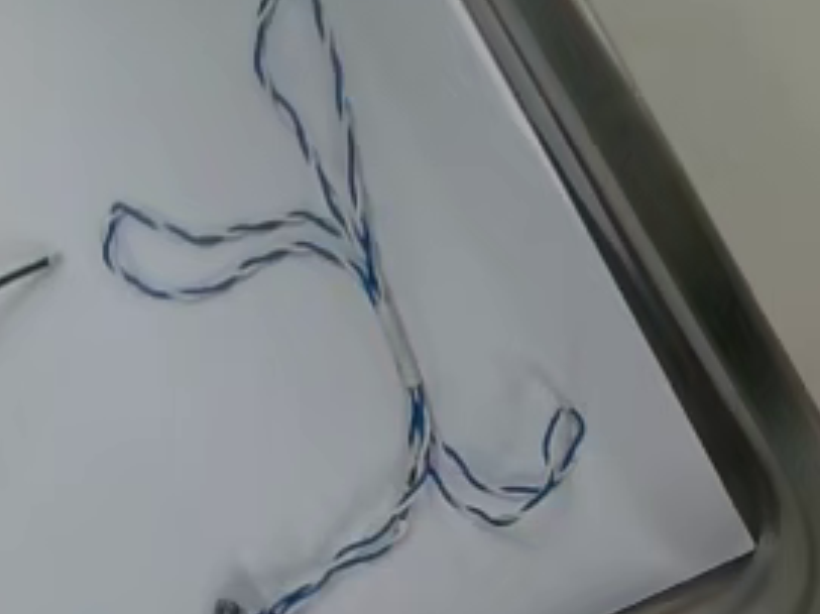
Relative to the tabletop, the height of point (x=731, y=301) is 0.017 m.
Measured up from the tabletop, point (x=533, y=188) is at 0.000 m.
